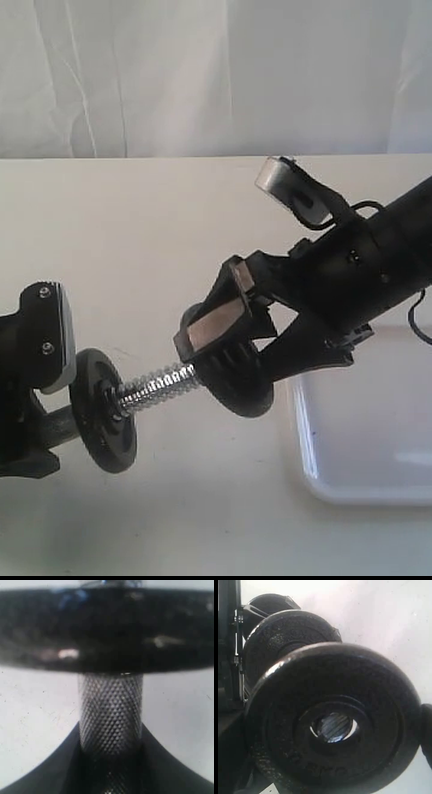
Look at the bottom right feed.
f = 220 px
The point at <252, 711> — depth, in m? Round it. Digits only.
0.09
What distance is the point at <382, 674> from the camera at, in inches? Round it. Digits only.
3
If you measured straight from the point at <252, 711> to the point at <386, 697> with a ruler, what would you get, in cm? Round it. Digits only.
6
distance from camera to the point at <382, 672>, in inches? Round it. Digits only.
3
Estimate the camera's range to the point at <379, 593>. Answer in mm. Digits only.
244
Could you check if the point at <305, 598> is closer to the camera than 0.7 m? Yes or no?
yes
